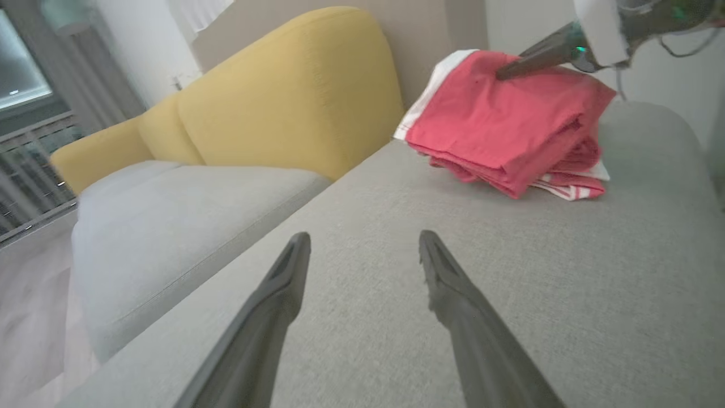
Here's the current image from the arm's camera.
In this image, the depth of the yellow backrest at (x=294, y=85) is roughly 26.1 in.
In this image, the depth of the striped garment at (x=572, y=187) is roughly 10.9 in.
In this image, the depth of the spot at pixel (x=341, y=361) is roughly 7.7 in.
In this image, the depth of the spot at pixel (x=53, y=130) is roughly 105.0 in.
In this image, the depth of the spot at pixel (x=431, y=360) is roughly 7.1 in.
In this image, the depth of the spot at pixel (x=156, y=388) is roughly 8.9 in.
